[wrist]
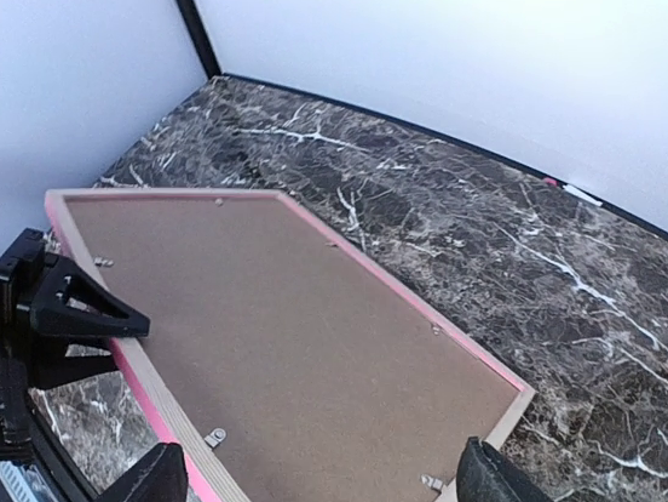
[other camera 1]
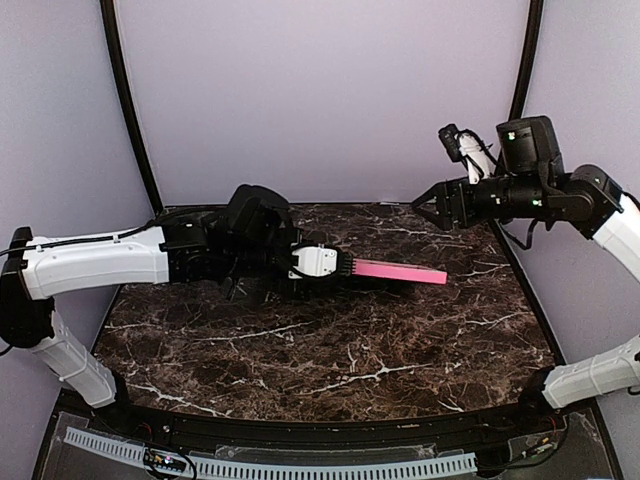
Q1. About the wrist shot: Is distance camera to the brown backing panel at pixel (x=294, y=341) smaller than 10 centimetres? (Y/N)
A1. N

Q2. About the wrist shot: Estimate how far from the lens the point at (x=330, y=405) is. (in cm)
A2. approximately 27.3 centimetres

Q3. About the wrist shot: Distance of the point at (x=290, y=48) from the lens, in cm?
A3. approximately 71.4 centimetres

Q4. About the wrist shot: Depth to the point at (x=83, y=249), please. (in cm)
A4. approximately 28.8 centimetres

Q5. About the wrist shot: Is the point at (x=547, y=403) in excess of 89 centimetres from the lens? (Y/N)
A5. N

